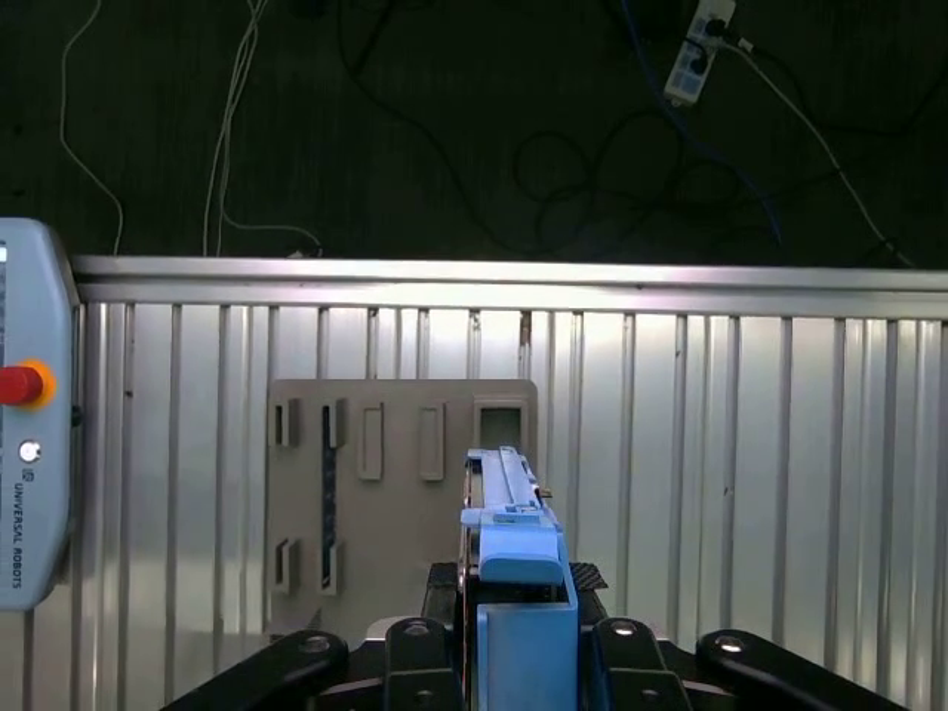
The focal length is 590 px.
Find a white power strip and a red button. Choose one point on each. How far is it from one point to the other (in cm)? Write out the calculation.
White power strip: pixel (683, 88), depth ≈ 125.5 cm
Red button: pixel (21, 384), depth ≈ 41.3 cm
Offset in the image plane ≈ 98.8 cm
Depth offset = 125.5 − 41.3 = 84.2 cm
Distance = √(offset in the image plane² + depth offset²) = √(98.8² + 84.2²) = 129.8 cm
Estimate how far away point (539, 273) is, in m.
0.455
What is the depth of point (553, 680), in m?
0.121
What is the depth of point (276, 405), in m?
0.435
